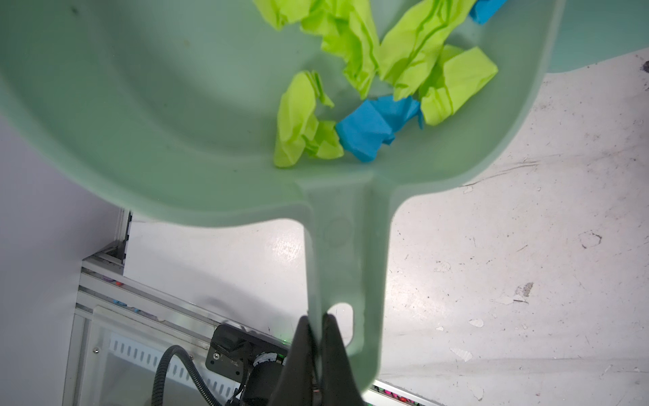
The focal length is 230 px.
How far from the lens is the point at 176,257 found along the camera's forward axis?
32.0 centimetres

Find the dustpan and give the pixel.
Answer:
(158, 122)

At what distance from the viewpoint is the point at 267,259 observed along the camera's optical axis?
0.31m

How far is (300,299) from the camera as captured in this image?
0.31 meters

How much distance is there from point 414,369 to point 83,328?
1.651 ft

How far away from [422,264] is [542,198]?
0.15 meters

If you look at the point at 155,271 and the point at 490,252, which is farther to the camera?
the point at 155,271

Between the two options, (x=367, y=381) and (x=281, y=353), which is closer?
(x=367, y=381)

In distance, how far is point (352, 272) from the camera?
81 millimetres

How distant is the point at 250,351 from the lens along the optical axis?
0.32 meters

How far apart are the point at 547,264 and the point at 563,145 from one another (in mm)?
130

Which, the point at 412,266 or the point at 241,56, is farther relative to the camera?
the point at 412,266

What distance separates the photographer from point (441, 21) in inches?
3.59

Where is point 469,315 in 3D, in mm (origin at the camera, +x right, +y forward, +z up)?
(195, 293, -139)

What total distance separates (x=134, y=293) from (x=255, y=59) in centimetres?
39.4

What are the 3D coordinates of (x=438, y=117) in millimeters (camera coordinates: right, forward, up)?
(50, 96, 33)

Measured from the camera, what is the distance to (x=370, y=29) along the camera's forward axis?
0.304 feet

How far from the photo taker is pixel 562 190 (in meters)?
0.26
